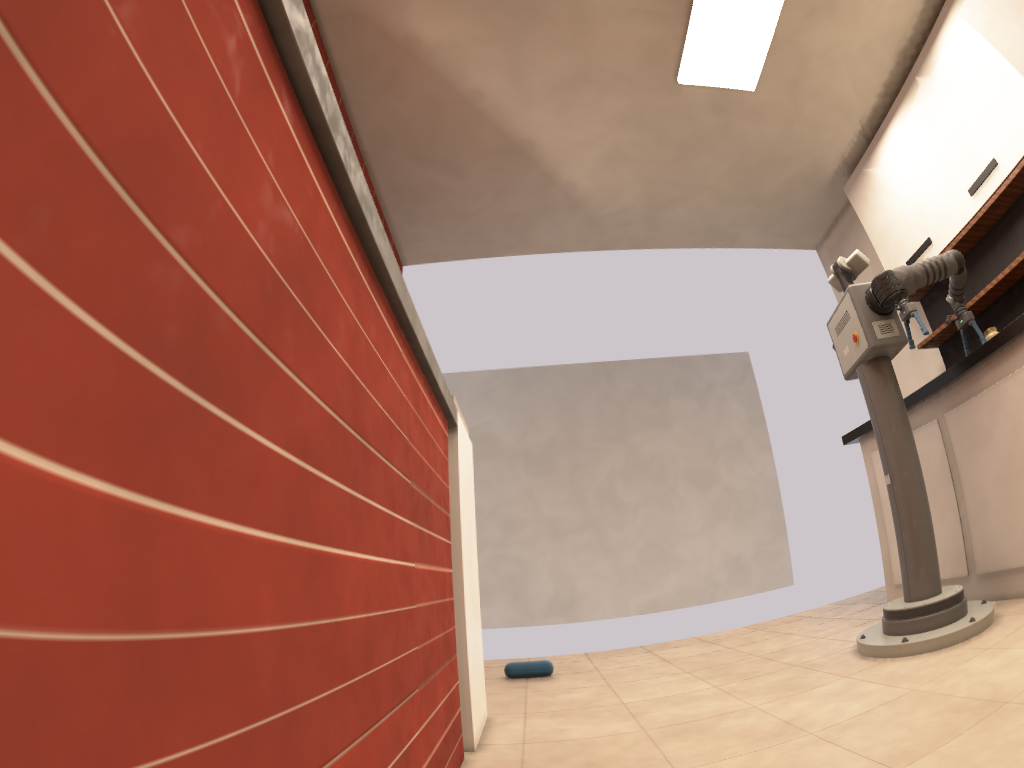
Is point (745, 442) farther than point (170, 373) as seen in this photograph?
Yes

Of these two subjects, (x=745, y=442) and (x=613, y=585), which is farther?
(x=745, y=442)

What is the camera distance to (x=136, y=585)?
0.577ft

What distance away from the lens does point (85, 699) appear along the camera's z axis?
120 millimetres

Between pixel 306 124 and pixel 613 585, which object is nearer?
pixel 306 124

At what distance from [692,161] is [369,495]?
2.89 meters

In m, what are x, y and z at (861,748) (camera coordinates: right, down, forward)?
(0.669, 0.697, 0.574)

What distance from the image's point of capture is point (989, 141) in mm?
1318

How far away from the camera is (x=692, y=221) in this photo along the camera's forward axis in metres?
3.20

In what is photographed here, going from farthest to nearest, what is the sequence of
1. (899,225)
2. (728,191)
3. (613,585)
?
1. (613,585)
2. (728,191)
3. (899,225)

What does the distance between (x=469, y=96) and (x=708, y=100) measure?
1.31m

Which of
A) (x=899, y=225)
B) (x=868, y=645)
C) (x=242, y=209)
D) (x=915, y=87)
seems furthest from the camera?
(x=899, y=225)

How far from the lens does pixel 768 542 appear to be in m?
4.41

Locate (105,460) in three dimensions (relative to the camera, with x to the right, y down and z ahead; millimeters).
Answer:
(-190, 36, 170)

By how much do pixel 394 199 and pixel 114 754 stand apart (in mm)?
3107

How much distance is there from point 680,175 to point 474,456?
331.7cm

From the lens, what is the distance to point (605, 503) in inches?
184.49

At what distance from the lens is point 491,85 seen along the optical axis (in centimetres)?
215.8

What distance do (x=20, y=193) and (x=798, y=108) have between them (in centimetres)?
320.5

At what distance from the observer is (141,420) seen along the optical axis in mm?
200

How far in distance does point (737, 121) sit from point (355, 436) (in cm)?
283.1

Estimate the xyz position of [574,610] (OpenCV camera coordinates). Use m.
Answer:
(0.596, 2.159, 4.287)

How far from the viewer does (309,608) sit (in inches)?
14.45
